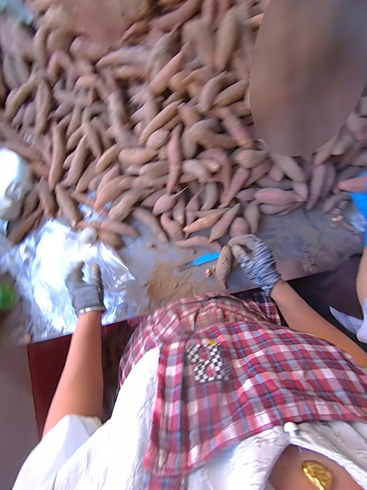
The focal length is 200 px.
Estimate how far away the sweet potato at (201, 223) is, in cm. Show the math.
Edge pixels: (183, 229), (223, 213)
Physical size ≈ 11.7 cm
Size in pixels = √((223 - 183)² + (229 - 213)²) = 43 px
Distance = focal length × physical size / size in pixels = 200 × 11.7 / 43 = 54.4 cm
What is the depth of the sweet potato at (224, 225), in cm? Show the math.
Edge pixels: (240, 205), (209, 241)
Physical size ≈ 13.0 cm
Size in pixels = √((240 - 209)² + (241 - 205)²) = 48 px
Distance = focal length × physical size / size in pixels = 200 × 13.0 / 48 = 54.2 cm
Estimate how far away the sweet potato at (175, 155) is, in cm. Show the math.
Edge pixels: (174, 128), (173, 192)
Physical size ≈ 16.2 cm
Size in pixels = √((174 - 173)² + (192 - 128)²) = 64 px
Distance = focal length × physical size / size in pixels = 200 × 16.2 / 64 = 50.6 cm
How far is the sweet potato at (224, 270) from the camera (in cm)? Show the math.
Edge pixels: (228, 246), (219, 283)
Physical size ≈ 10.3 cm
Size in pixels = √((228 - 219)² + (283 - 246)²) = 38 px
Distance = focal length × physical size / size in pixels = 200 × 10.3 / 38 = 54.2 cm
